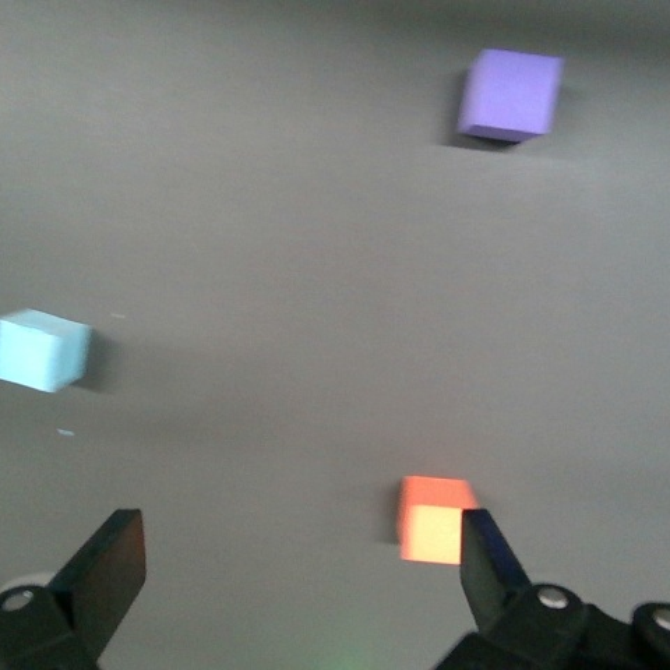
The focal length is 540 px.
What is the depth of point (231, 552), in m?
0.619
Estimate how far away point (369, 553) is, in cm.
61.0
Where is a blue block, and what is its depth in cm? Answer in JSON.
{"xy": [38, 352], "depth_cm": 51.4}
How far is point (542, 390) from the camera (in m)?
0.559
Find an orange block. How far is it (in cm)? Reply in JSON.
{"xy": [436, 519], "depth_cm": 53.2}
